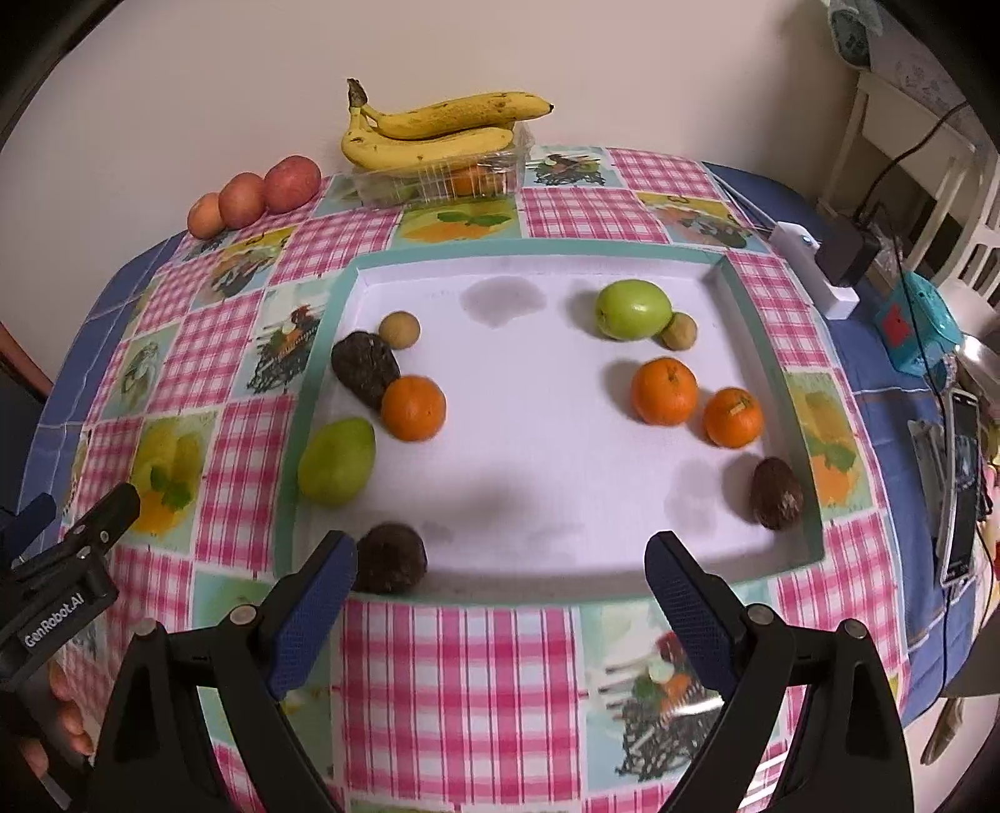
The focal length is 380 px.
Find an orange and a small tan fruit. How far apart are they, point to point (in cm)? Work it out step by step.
Orange: at (411, 402), depth ≈ 19.1 cm
Small tan fruit: at (400, 328), depth ≈ 23.0 cm
Gap across the image ≈ 5.2 cm
Depth gap = 23.0 − 19.1 = 3.9 cm
Distance = √(gap across the image² + depth gap²) = √(5.2² + 3.9²) = 6.5 cm
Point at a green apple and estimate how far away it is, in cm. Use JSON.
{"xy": [633, 309], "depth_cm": 20.9}
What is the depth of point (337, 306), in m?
0.242
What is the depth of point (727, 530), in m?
0.180
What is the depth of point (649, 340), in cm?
23.5
